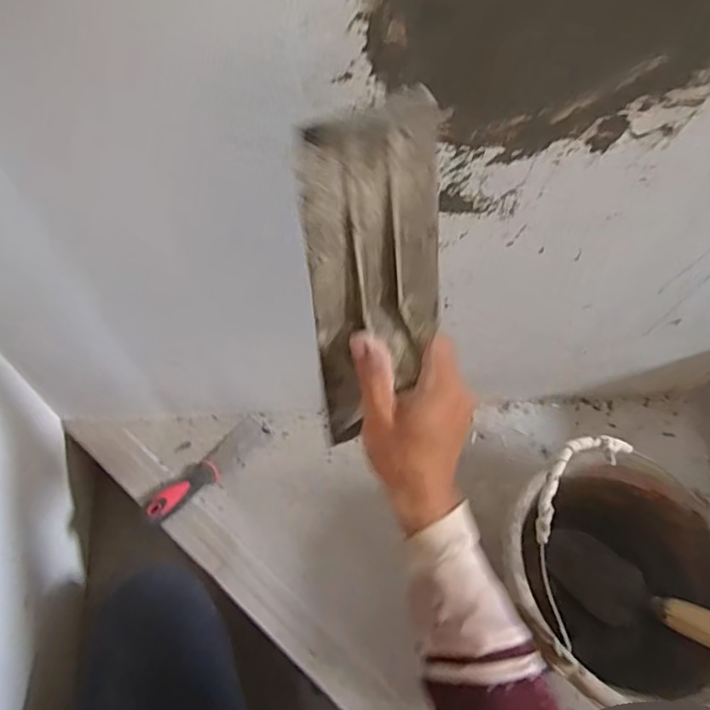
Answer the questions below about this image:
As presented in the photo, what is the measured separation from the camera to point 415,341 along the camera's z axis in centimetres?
41.9

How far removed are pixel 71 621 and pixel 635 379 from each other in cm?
83.8

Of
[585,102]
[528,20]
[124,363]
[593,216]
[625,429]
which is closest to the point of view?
[528,20]

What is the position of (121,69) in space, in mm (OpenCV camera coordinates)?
(-201, -244, 489)

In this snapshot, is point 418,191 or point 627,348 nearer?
point 418,191

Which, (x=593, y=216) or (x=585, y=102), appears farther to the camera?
(x=593, y=216)

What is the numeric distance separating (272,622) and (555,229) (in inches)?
21.37

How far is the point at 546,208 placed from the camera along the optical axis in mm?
497

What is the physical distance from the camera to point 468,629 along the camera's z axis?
0.38 m

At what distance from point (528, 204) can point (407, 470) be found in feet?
0.82

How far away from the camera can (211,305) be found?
72.1 centimetres

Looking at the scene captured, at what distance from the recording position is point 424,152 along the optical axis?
351mm

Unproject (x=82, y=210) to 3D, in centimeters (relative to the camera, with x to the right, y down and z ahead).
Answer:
(-27.0, -14.2, 55.4)

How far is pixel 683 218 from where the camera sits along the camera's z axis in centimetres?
52.7

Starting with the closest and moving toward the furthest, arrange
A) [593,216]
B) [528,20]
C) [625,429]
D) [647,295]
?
[528,20] → [593,216] → [647,295] → [625,429]

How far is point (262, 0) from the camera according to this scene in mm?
524

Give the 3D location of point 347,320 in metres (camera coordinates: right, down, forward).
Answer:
(-0.007, -0.025, 0.423)

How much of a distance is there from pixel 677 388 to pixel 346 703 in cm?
62.1

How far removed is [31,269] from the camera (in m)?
0.55

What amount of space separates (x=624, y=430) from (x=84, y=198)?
757mm

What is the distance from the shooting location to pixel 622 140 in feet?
1.45

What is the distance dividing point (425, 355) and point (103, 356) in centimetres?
44.6

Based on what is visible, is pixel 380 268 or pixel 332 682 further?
pixel 332 682
